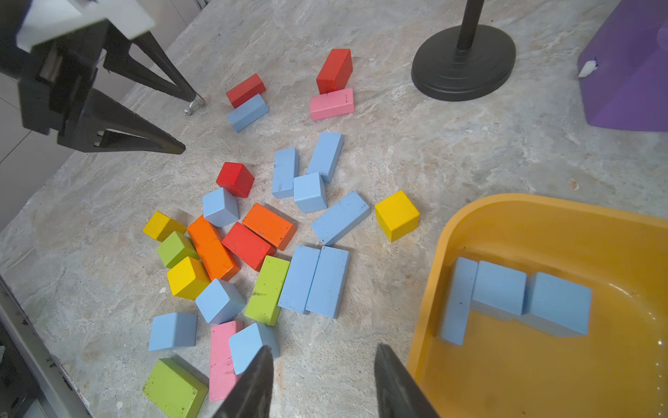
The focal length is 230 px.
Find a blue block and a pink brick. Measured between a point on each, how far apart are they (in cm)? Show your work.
Blue block: at (349, 212), depth ≈ 24.9 cm
Pink brick: at (335, 103), depth ≈ 32.3 cm
Gap across the image ≈ 14.3 cm
Depth gap = 32.3 - 24.9 = 7.4 cm
Distance = √(gap across the image² + depth gap²) = √(14.3² + 7.4²) = 16.1 cm
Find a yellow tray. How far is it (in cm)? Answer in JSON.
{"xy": [516, 372], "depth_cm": 17.2}
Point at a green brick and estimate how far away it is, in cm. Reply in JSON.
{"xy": [172, 388], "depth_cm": 22.4}
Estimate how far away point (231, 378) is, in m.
0.214
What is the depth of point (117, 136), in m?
0.208
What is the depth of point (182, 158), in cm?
39.3
